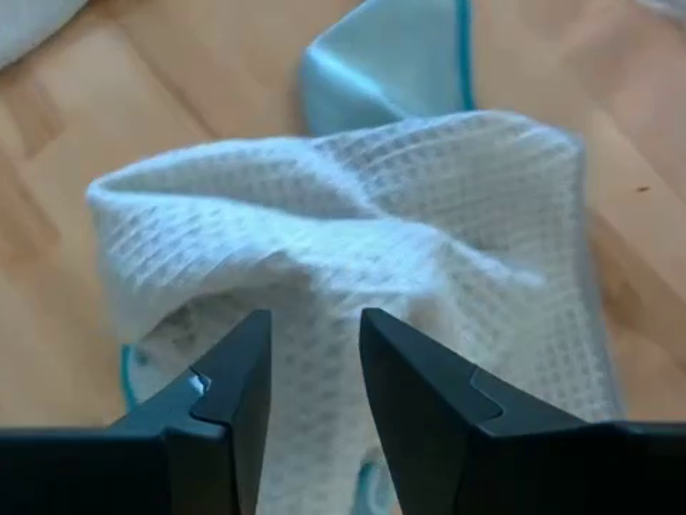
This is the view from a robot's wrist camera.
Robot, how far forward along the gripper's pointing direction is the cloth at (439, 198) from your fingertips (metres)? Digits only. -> 0.094
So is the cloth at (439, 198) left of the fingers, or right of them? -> right
